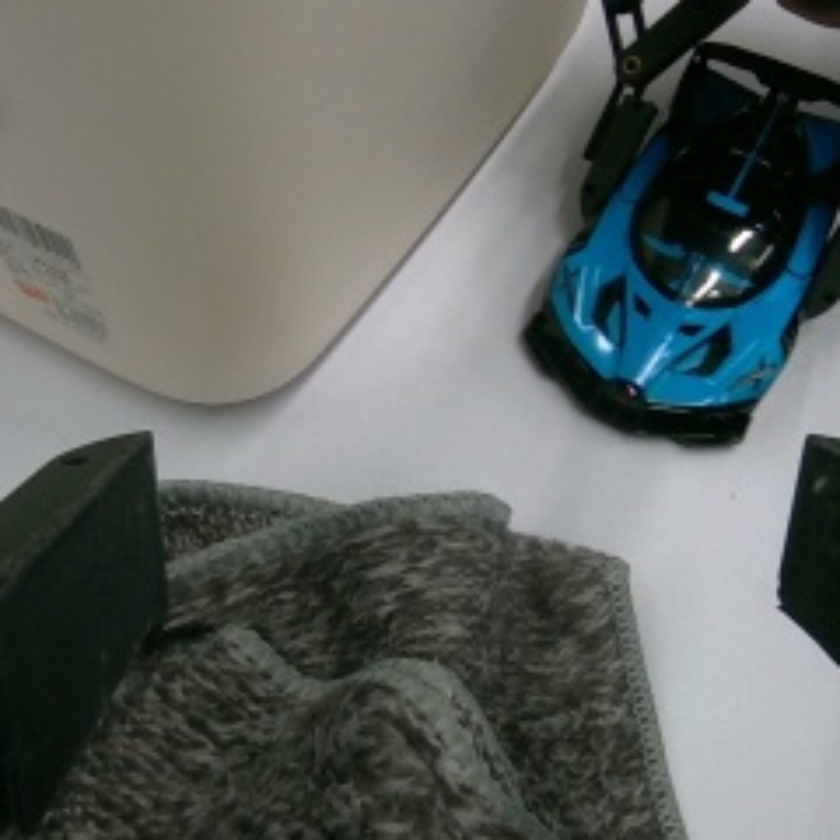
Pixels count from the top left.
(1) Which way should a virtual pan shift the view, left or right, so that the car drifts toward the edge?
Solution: Left.
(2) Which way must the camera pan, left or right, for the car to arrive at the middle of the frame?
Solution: Right.
